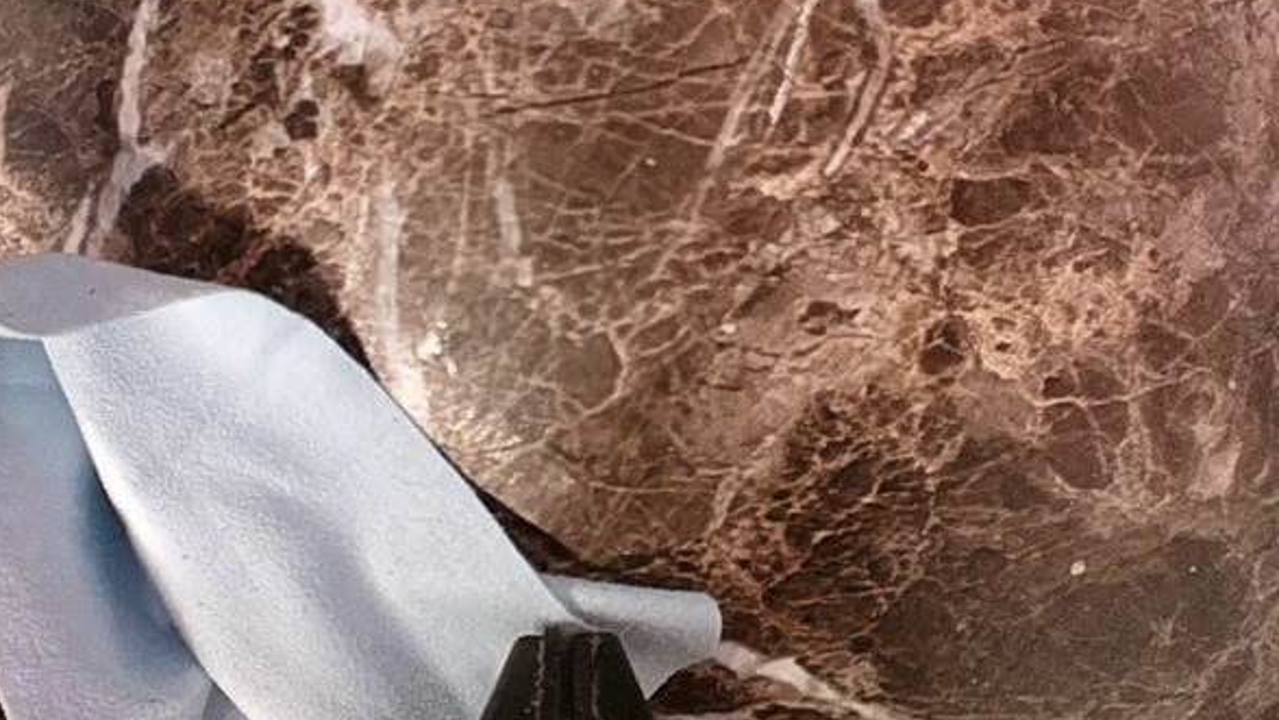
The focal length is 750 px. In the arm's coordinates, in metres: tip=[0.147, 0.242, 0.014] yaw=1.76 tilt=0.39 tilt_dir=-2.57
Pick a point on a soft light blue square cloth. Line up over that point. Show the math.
Soft light blue square cloth: pixel (207, 529)
Where the gripper would land: (571, 644)
Gap right in the picture ~ -0.047 m
Gap up in the picture ~ 0.019 m
Picture right, in the arm's axes = (cos(yaw), sin(yaw)) = (cos(1.76), sin(1.76)) = (-0.188, 0.982)
Picture up, in the arm's axes = (-sin(yaw), cos(yaw)) = (-0.982, -0.188)
Move = gap right * picture right + gap up * picture up = -0.047 * (-0.188, 0.982) + 0.019 * (-0.982, -0.188) = (-0.010, -0.050) m
New position = tip + move = (0.147, 0.242) + (-0.010, -0.050) = (0.137, 0.192) m
Length of the move = sqrt((-0.010)**2 + (-0.050)**2) = 0.051 m
Lined up to begin with (within 0.02 m)? 0.051 >= 0.02, so no
